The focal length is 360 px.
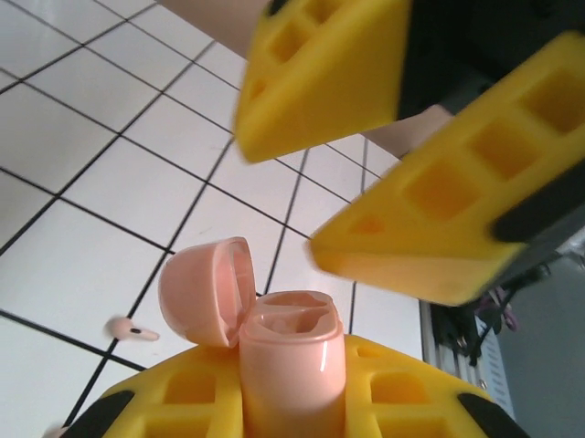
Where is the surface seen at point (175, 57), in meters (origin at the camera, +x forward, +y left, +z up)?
(0.494, 0.159, 0.226)

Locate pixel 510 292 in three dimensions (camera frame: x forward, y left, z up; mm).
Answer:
(432, -265, -86)

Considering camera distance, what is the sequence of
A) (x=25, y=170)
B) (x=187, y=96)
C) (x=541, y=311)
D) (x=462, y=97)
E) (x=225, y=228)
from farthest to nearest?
(x=541, y=311) → (x=187, y=96) → (x=225, y=228) → (x=25, y=170) → (x=462, y=97)

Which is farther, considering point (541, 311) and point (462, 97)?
point (541, 311)

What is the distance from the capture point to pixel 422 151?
0.227 ft

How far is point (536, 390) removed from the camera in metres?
0.475

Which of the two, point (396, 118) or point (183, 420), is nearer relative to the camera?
point (183, 420)

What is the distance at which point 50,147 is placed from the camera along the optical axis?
12.71 inches

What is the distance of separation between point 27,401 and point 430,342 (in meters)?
0.383

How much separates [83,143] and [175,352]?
21.7cm

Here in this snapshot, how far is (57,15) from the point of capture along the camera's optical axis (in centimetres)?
42.3

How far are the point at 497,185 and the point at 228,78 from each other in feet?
1.723

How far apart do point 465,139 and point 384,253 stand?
2.6 centimetres

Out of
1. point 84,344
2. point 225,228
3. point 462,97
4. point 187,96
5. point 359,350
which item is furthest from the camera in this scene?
point 187,96

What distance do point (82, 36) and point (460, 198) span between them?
50.3 centimetres

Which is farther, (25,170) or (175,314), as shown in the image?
(25,170)

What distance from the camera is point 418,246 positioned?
66 millimetres

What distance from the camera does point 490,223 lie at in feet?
0.199

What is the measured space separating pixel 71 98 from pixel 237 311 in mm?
386

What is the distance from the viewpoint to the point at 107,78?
40.7 cm

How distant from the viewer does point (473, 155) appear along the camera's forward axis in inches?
2.59

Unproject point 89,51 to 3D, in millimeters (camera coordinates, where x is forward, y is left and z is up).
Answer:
(416, 234, 197)

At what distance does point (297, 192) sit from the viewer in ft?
1.512
